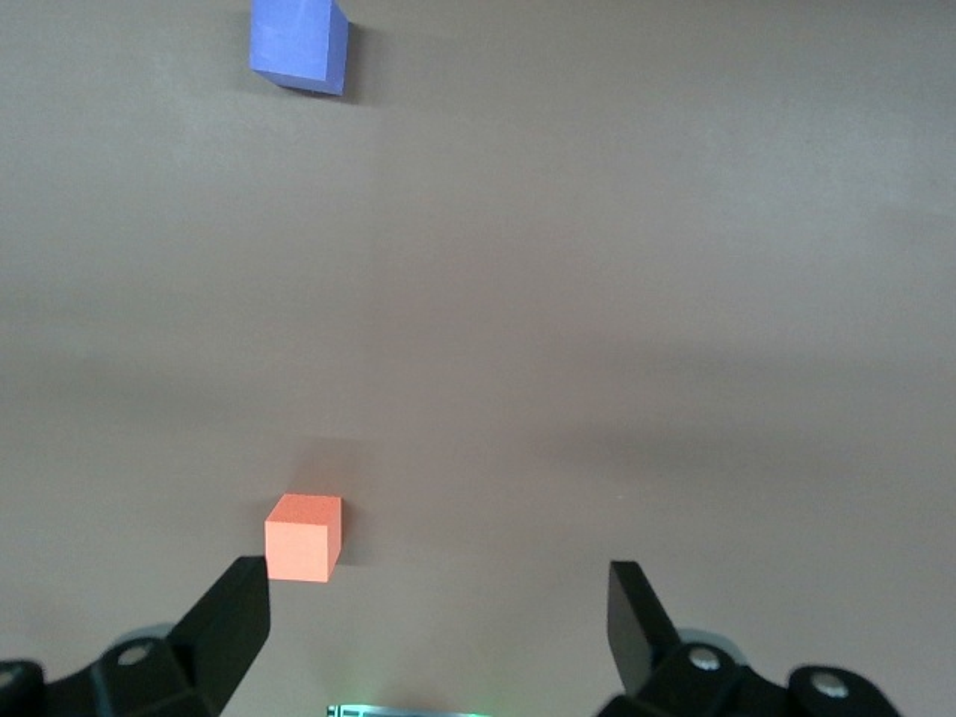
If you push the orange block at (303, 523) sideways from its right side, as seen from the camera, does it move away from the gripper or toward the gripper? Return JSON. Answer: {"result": "away from the gripper"}
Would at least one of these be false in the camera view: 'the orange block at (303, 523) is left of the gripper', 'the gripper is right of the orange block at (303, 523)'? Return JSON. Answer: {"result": "no"}
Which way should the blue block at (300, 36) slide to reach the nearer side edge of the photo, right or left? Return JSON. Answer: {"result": "left"}
